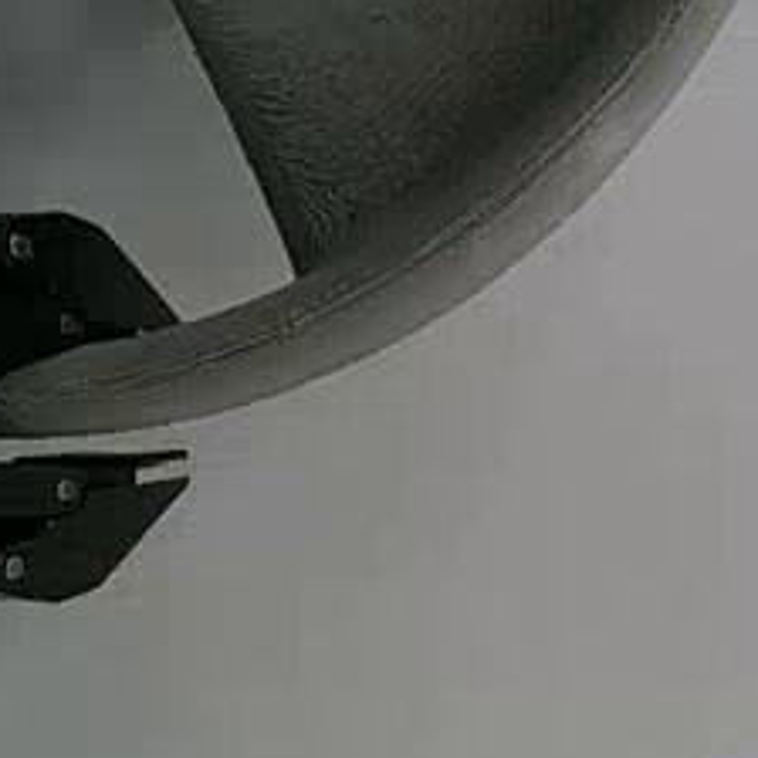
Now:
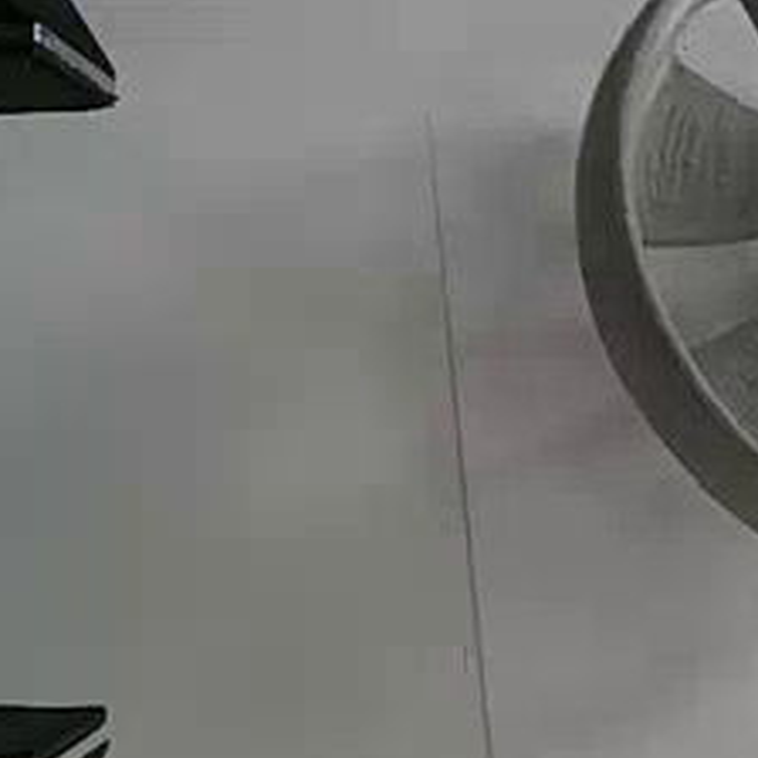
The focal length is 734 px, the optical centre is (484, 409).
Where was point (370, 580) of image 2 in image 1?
out of view
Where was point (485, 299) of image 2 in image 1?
out of view
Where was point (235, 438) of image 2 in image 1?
out of view
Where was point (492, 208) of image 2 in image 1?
out of view
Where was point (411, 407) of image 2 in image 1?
out of view
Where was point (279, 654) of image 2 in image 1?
out of view
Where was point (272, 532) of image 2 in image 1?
out of view
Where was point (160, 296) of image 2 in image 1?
out of view
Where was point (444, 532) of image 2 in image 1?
out of view
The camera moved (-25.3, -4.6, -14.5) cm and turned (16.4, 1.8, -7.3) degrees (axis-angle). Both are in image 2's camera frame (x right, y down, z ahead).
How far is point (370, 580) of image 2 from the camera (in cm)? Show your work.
Same point in image 1: out of view, so can't triangulate
Estimated depth: about 35.1 cm
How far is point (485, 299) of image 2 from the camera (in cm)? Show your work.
Same point in image 1: out of view, so can't triangulate
Estimated depth: about 38.3 cm
